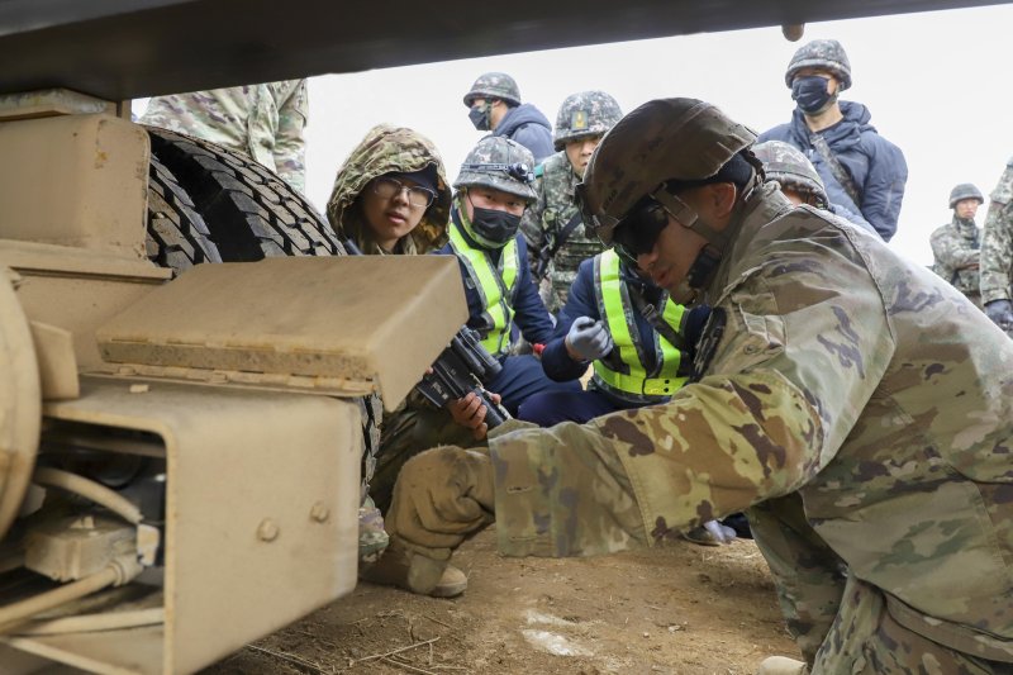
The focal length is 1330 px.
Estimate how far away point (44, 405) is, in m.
1.359
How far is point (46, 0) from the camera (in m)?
1.637
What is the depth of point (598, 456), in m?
1.551
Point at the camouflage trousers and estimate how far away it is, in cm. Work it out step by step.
Position in the image: (842, 605)
Edges: (746, 512), (1009, 671)
Size in pixels = sqrt((1009 - 746)^2 + (671 - 512)^2) = 307 px
Physical size ≈ 52.1 cm
Depth = focal length * physical size / size in pixels = 1330 * 52.1 / 307 = 225.7 cm
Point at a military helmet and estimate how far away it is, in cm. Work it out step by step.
Position in the image: (656, 156)
Edges: (580, 200), (726, 115)
Size in pixels = sqrt((726 - 580)^2 + (200 - 115)^2) = 169 px
Physical size ≈ 25.6 cm
Depth = focal length * physical size / size in pixels = 1330 * 25.6 / 169 = 201.5 cm
